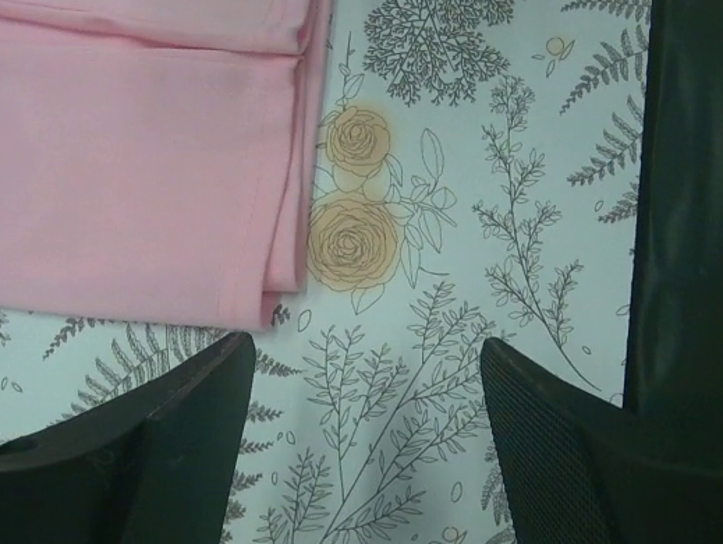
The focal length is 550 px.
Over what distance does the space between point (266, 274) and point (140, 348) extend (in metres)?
0.062

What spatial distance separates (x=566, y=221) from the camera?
0.218 meters

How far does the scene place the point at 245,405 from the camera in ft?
0.473

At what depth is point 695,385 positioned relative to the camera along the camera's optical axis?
0.698ft

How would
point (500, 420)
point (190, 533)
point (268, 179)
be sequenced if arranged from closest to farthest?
point (190, 533) < point (500, 420) < point (268, 179)

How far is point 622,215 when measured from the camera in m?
0.218

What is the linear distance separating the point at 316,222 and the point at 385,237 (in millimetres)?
28

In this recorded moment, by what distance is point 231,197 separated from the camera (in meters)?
0.212

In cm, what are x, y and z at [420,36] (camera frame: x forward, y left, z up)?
(22.4, -2.4, 9.6)

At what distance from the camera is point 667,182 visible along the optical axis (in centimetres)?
21.8

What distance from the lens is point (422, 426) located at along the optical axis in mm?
213

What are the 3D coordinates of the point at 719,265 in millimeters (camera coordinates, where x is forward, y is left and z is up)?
(216, -144, 3)

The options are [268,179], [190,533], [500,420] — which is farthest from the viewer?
[268,179]

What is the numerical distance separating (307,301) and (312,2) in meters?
0.120

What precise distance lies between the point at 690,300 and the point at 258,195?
0.576 ft

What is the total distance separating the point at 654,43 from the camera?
0.223 metres

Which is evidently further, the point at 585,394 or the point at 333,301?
the point at 333,301

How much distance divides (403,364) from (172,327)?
93 mm

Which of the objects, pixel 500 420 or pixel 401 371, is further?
pixel 401 371

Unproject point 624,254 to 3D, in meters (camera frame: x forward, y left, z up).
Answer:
(0.217, -0.105, 0.007)

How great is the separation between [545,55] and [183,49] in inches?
5.81

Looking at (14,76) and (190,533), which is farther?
(14,76)

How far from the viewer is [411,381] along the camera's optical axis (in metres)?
0.214
